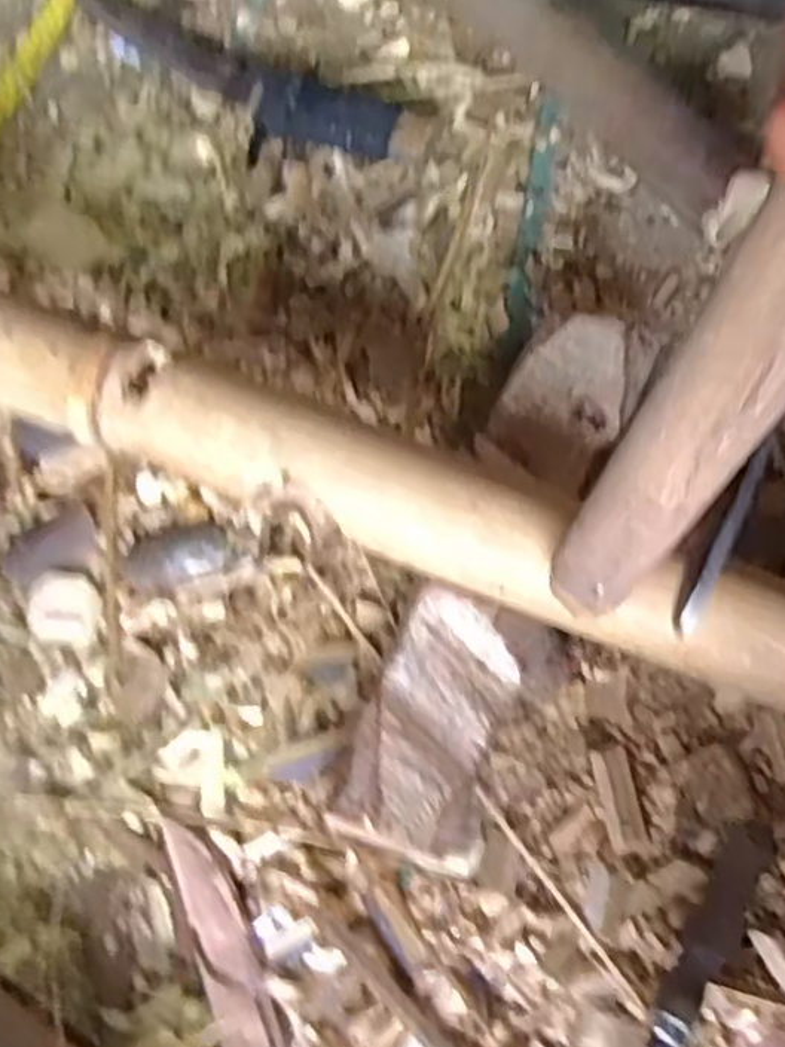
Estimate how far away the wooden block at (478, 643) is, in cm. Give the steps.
Edge pixels: (602, 314), (393, 855)
Physical size ≈ 33.0 cm
Size in pixels = √((602 - 393)² + (855 - 314)²) = 580 px
Focal length ≈ 980 px
Distance from the camera = focal length · physical size / size in pixels = 980 · 33.0 / 580 = 55.8 cm
